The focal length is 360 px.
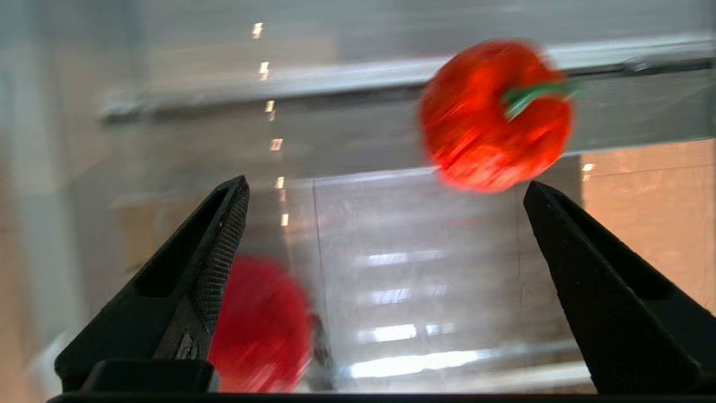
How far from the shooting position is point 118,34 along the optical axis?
0.218 metres

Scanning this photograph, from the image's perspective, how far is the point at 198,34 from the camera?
21.9cm

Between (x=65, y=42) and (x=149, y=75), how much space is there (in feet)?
0.172

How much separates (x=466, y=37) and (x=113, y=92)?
0.725ft

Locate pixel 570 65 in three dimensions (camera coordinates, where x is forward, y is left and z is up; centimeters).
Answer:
(23.4, -13.9, 9.0)

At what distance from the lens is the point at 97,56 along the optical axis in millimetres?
218

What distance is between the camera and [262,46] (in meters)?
0.220

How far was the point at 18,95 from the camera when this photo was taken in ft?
0.705

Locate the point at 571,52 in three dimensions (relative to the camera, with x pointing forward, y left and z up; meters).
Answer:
(0.230, -0.138, 0.097)

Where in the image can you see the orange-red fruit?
(495,114)

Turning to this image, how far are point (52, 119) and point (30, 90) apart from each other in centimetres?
2.1

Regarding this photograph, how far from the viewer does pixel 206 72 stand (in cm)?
22.0

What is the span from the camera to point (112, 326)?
67 millimetres

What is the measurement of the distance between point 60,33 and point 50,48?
1.1 centimetres

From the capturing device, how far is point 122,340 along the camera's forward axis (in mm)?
65
